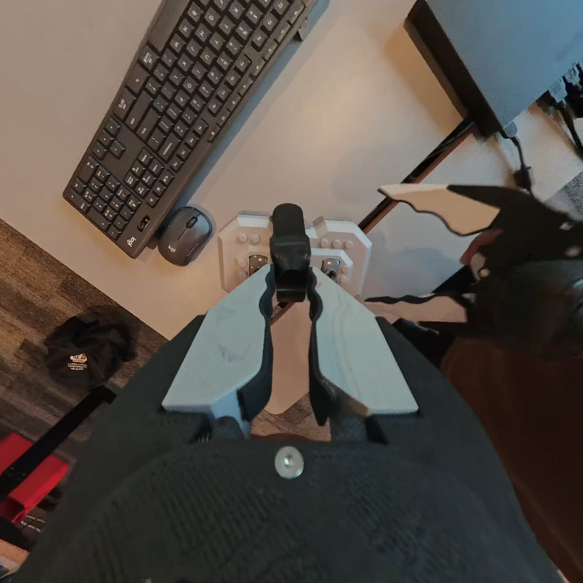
Give me the depth of the surface at (575, 343). Give it in meters. No need to be exact. Just the number.
=> 0.09
Calculate the distance from the surface at (575, 343) to the surface at (142, 57). Give it in meters. No need to be exact. Just the number.
=> 0.48
Between the surface at (317, 177) and the surface at (558, 474), how far is it in meters? No need to be exact. Just the number.
=> 0.45
Estimate how far from the lens the surface at (142, 57) is. Give it in meters. No need to be exact. Just the number.
=> 0.31
Report the depth value at the surface at (558, 474). Give it in meters. No need to be exact. Just the number.
=> 0.26
How far would I have to move to get from the surface at (97, 263) to the surface at (337, 281) in a straight line in meters? No need to be exact. Just the number.
=> 0.44
